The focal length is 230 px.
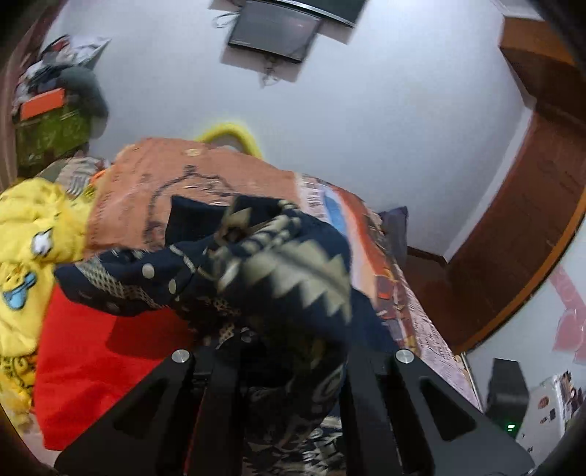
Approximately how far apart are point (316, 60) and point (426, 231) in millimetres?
1548

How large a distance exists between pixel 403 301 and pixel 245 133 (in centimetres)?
108.6

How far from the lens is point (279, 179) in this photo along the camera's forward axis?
1.842 feet

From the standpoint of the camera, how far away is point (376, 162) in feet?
4.204

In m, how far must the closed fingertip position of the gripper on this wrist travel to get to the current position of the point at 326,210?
0.393

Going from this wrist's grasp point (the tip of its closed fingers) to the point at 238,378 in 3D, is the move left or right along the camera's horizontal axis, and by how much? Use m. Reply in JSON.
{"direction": "left", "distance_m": 0.018}

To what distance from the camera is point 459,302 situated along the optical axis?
4.943 feet

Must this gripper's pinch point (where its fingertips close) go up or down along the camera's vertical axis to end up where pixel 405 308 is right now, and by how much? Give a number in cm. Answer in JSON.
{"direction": "down", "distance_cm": 13.0}

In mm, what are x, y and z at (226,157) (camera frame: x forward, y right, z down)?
(492, -160, -188)

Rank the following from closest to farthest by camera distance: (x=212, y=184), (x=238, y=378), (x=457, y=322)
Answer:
(x=238, y=378) < (x=212, y=184) < (x=457, y=322)

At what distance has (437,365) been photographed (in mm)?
310

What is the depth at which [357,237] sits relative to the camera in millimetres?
509

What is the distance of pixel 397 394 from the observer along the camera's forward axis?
0.053 metres

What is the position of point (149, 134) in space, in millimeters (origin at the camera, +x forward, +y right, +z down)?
(1020, -844, -596)

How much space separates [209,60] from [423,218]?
1817 mm

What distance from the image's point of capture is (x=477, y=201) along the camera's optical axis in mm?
1523

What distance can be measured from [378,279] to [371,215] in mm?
261

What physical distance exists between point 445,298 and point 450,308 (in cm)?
11.5

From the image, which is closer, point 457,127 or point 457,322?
point 457,127

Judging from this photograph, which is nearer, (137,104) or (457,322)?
(137,104)

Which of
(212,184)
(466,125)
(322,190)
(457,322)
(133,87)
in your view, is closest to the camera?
(212,184)

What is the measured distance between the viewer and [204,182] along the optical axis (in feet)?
1.362

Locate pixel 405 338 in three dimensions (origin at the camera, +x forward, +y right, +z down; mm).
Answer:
(374, 223, 201)

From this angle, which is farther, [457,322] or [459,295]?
[459,295]

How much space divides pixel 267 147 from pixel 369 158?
2.012 ft

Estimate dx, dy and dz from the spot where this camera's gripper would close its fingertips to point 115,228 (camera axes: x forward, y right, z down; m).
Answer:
(0.148, -0.288, -0.048)

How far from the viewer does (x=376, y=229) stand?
2.069 feet
